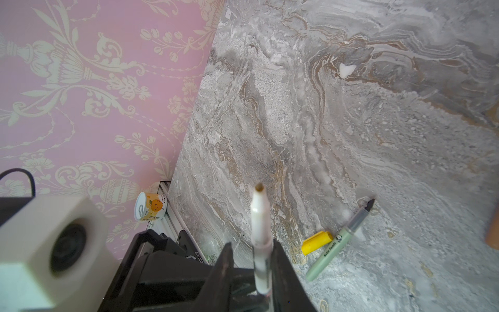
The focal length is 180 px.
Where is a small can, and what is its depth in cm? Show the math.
Pixel: (151, 203)
Opposite edges: (135, 205), (166, 209)
Apparent size = √((166 - 135)² + (209 - 205)²) = 31 px
Actual size ≈ 9.0 cm
Distance from the camera = focal length × actual size / apparent size = 180 × 9.0 / 31 = 52.3 cm
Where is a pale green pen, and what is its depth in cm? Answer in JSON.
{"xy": [347, 232], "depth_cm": 19.4}
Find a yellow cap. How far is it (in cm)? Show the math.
Pixel: (323, 237)
Opposite edges: (301, 249), (330, 233)
Apparent size = √((330 - 301)² + (249 - 233)²) = 33 px
Actual size ≈ 4.2 cm
Distance from the camera = focal length × actual size / apparent size = 180 × 4.2 / 33 = 22.9 cm
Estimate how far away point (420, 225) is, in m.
0.163
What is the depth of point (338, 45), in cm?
23.9
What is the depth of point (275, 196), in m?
0.276
